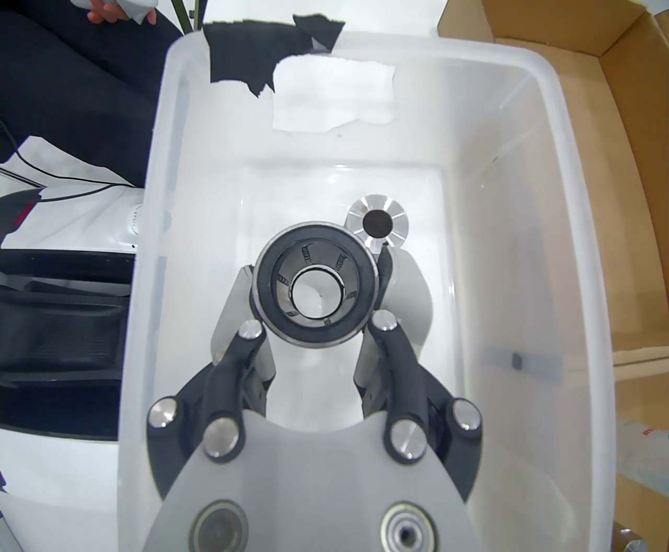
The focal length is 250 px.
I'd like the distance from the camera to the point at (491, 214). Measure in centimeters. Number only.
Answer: 16.0
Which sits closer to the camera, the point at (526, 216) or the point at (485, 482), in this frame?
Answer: point at (526, 216)
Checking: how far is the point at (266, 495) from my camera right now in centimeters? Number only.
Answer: 4.8
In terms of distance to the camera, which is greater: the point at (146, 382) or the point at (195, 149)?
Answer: point at (195, 149)
